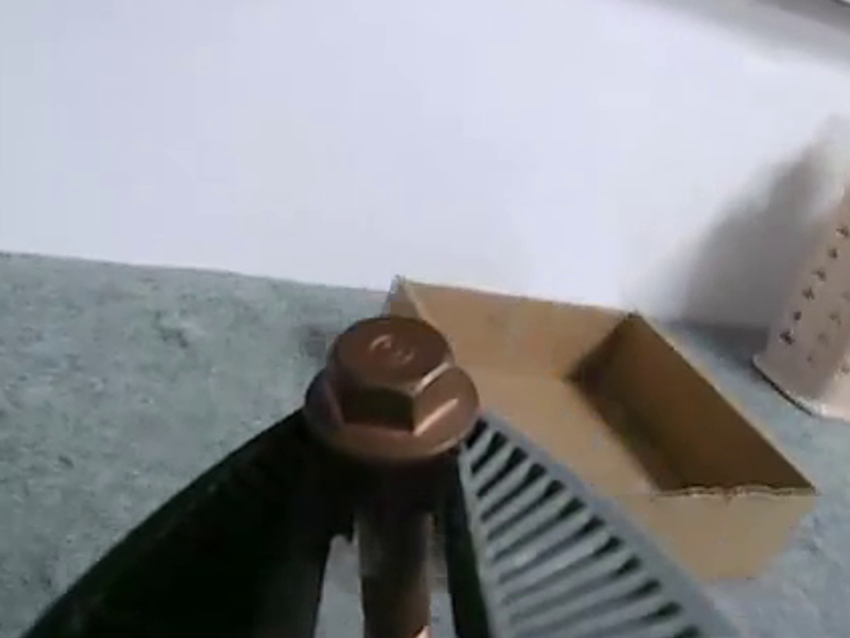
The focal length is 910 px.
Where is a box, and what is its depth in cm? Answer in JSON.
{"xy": [591, 381], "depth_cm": 55.8}
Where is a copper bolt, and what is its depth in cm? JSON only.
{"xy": [393, 402], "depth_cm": 11.2}
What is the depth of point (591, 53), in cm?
55.7
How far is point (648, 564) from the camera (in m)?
0.092
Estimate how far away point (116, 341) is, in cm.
43.6
